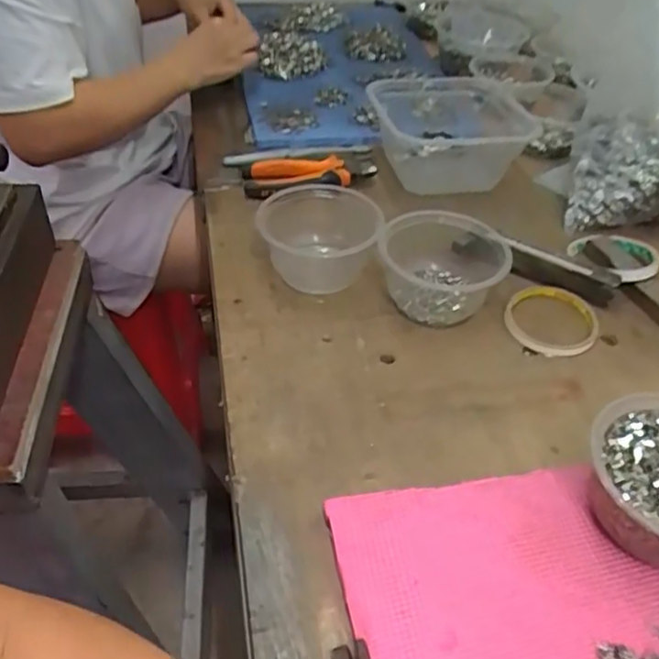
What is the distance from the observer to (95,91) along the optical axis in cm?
75.4

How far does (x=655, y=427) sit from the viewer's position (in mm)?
425

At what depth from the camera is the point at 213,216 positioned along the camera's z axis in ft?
2.30

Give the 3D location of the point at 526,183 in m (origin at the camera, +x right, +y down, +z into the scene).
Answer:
(0.229, -0.170, 0.757)

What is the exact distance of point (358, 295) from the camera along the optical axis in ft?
1.98

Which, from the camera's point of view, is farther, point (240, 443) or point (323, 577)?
point (240, 443)

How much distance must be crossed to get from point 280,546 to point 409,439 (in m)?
0.13

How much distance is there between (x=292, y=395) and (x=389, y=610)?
0.606ft

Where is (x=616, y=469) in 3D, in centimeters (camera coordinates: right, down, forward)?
(18.0, 8.8, 41.1)

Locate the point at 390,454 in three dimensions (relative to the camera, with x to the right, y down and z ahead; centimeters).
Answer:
(4.6, 9.3, 48.5)

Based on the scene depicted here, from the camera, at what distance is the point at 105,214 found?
911mm

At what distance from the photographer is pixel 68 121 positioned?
2.429 ft

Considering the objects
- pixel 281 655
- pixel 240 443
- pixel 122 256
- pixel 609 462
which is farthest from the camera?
pixel 122 256

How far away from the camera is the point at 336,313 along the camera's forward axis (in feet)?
1.93

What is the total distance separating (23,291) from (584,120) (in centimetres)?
63.5

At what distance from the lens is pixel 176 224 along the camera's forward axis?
917mm

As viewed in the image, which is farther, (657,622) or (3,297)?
(3,297)

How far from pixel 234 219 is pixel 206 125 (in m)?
0.17

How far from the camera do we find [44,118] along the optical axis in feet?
2.40

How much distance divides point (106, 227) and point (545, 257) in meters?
0.60

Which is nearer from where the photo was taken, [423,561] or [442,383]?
[423,561]

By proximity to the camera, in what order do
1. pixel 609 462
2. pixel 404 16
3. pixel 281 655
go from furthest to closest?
pixel 404 16 > pixel 609 462 > pixel 281 655

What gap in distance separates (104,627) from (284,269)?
36.7cm
